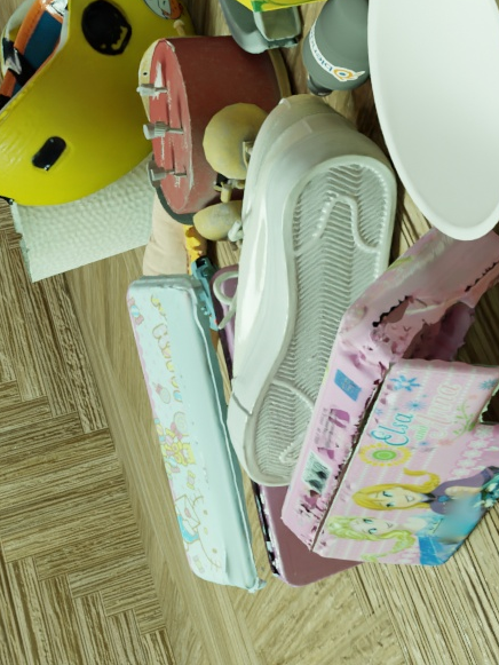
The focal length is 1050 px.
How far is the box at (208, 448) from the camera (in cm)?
67.7
